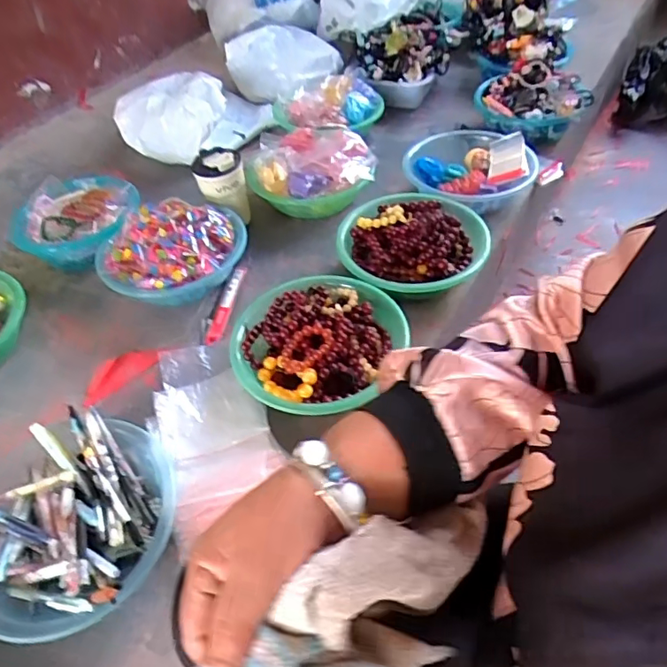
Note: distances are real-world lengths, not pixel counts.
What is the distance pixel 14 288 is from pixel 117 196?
23.6cm

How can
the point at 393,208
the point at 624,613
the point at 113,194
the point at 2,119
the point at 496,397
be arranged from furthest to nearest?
1. the point at 2,119
2. the point at 113,194
3. the point at 393,208
4. the point at 496,397
5. the point at 624,613

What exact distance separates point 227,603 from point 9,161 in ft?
4.574

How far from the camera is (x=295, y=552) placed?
0.274 metres

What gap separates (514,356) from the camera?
1.062 feet

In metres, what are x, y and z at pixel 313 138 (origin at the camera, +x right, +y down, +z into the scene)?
(-0.038, -0.377, 1.051)

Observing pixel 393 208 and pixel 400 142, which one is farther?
pixel 400 142

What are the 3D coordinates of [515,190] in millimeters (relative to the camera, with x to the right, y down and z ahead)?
(315, -247, 941)

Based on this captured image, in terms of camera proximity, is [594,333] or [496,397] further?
[496,397]

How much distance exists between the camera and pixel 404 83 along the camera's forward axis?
126.1cm

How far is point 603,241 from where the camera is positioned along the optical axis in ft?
4.016

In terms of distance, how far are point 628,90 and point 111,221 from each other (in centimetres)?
138.0

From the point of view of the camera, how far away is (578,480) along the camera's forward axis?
0.243 metres

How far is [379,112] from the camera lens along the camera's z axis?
47.76 inches

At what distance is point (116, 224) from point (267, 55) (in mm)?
689

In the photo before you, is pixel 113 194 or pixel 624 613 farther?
pixel 113 194

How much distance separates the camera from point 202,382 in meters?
0.746

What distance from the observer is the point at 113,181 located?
104.2 cm

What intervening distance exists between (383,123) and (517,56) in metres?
0.338

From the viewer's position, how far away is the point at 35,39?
140.3 centimetres

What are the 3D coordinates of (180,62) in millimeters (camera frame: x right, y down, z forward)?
(-496, -881, 1767)

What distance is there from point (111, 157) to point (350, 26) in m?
0.797

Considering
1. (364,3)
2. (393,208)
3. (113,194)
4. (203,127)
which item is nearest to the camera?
(393,208)
